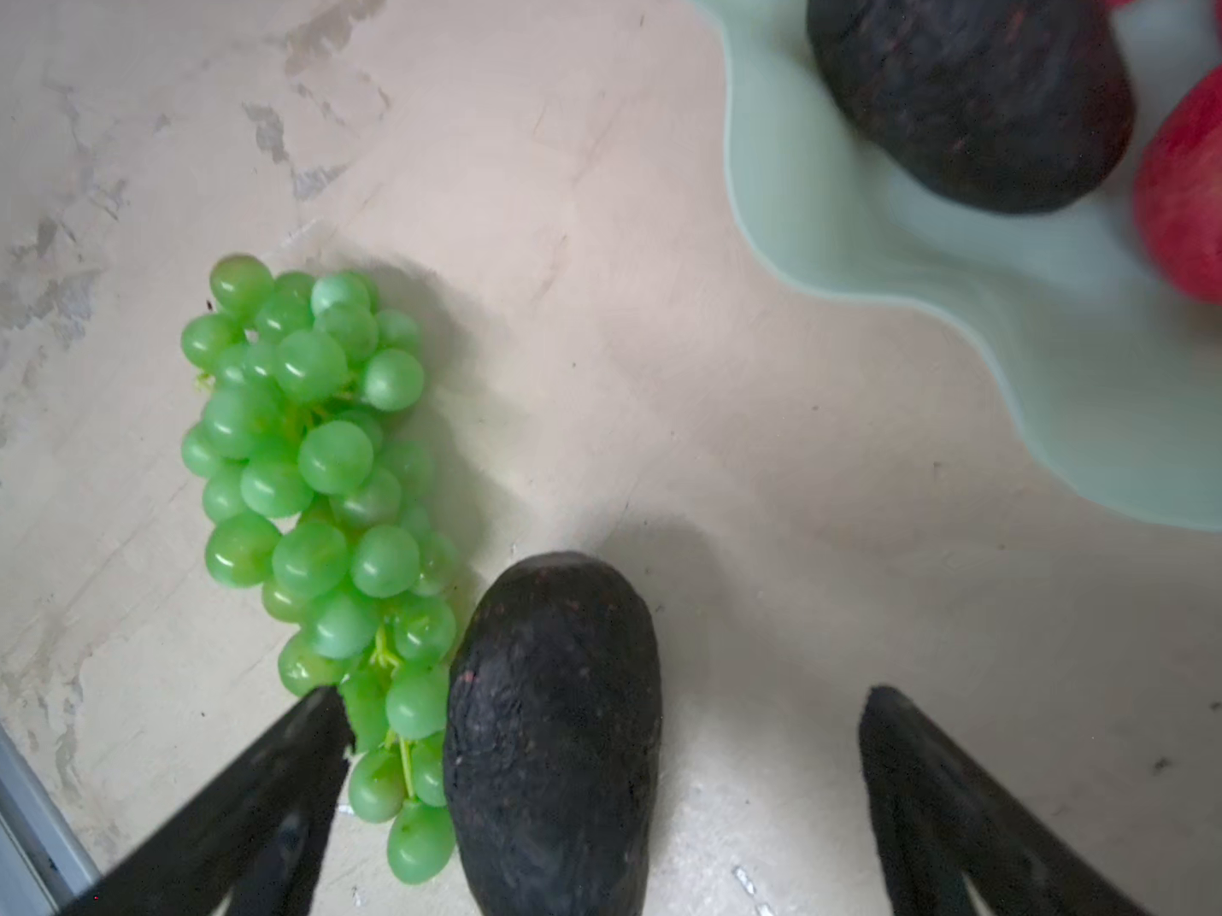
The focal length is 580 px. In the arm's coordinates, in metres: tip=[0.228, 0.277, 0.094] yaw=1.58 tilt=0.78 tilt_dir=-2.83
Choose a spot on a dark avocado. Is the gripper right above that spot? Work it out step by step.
Dark avocado: pixel (957, 13)
Going straight down, the gripper lands at: (651, 680)
Offset right in the picture: about 0.076 m
Offset up in the picture: about 0.130 m
Picture right, in the arm's axes = (cos(yaw), sin(yaw)) = (cos(1.58), sin(1.58)) = (-0.009, 1.000)
Picture up, in the arm's axes = (-sin(yaw), cos(yaw)) = (-1.000, -0.009)
Move = offset right * picture right + offset up * picture up = 0.076 * (-0.009, 1.000) + 0.130 * (-1.000, -0.009) = (-0.131, 0.075) m
Goal = tip + move = (0.228, 0.277) + (-0.131, 0.075) = (0.097, 0.352) m
Distance to move = sqrt((-0.131)^2 + 0.075^2) = 0.151 m
Lined up (within 0.02 m)? 0.151 >= 0.02, so no
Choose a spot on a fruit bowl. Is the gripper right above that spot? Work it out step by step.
Fruit bowl: pixel (1213, 419)
Going straight down, the gripper lands at: (651, 680)
Offset right in the picture: about 0.110 m
Offset up in the picture: about 0.048 m
Picture right, in the arm's axes = (cos(yaw), sin(yaw)) = (cos(1.58), sin(1.58)) = (-0.009, 1.000)
Picture up, in the arm's axes = (-sin(yaw), cos(yaw)) = (-1.000, -0.009)
Move = offset right * picture right + offset up * picture up = 0.110 * (-0.009, 1.000) + 0.048 * (-1.000, -0.009) = (-0.049, 0.110) m
Goal = tip + move = (0.228, 0.277) + (-0.049, 0.110) = (0.179, 0.387) m
Distance to move = sqrt((-0.049)^2 + 0.110^2) = 0.120 m
Lined up (within 0.02 m)? 0.120 >= 0.02, so no
